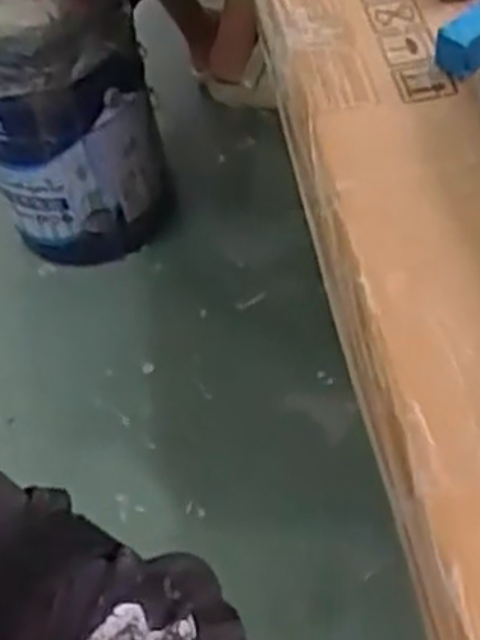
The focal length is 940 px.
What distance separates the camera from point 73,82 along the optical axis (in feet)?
4.06

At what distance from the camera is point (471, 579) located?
338 millimetres

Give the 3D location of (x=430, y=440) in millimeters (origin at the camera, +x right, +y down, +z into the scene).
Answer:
(79, 50, 386)

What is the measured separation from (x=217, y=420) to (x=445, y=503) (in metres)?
0.98

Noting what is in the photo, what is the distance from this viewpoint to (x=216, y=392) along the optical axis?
1.35m

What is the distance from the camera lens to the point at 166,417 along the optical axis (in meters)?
1.40

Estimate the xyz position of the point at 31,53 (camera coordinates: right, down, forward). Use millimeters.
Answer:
(-255, -329, 1201)

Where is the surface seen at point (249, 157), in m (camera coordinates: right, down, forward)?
(0.020, -0.282, 1.644)

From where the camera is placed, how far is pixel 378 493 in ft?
3.77

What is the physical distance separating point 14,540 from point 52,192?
1141 mm

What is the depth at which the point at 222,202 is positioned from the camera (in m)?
1.64

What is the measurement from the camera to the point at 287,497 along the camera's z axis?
122.2cm

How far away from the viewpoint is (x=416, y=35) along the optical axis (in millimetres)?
553

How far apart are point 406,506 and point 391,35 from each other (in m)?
0.30

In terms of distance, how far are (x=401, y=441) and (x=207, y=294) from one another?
1.08 m

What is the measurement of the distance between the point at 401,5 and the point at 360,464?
713mm

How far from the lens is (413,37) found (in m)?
0.55
